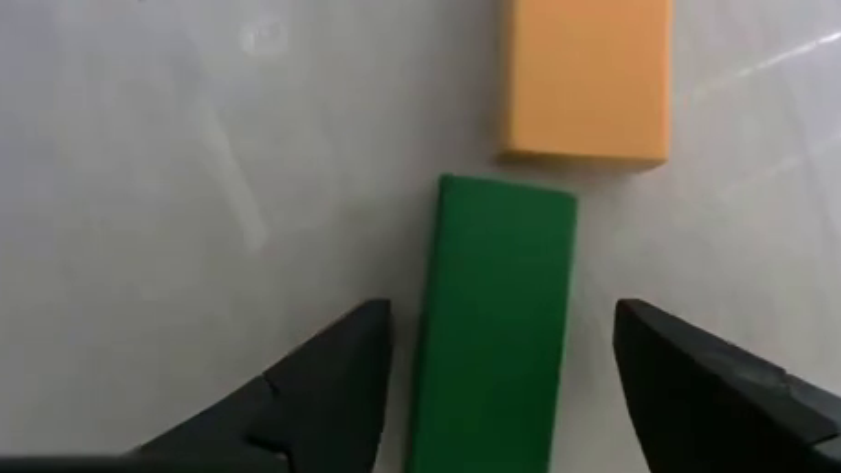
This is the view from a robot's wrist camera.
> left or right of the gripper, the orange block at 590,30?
The orange block at 590,30? right.
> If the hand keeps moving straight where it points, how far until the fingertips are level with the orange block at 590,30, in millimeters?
That'd be 7 mm.
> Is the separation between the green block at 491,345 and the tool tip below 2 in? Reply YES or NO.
YES.
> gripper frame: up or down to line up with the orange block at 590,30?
You'd move up.
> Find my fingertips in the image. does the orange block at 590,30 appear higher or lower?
In the image, the orange block at 590,30 appears higher than the fingertips.
